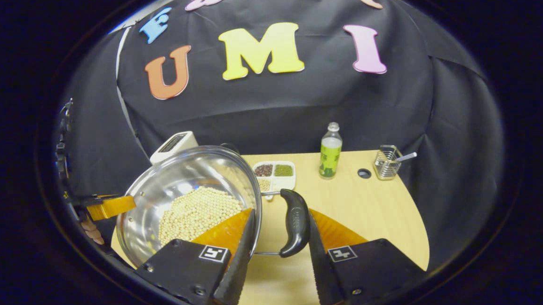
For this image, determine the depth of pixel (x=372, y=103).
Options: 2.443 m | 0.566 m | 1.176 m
0.566 m
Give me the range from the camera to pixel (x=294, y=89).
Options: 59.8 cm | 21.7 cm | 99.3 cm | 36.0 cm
59.8 cm
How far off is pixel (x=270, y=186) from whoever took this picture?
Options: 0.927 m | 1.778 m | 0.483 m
0.483 m
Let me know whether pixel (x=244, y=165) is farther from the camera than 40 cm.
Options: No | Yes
No
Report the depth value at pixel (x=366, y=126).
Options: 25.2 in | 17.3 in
25.2 in
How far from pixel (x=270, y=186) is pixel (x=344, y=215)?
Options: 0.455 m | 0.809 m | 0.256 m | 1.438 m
0.256 m
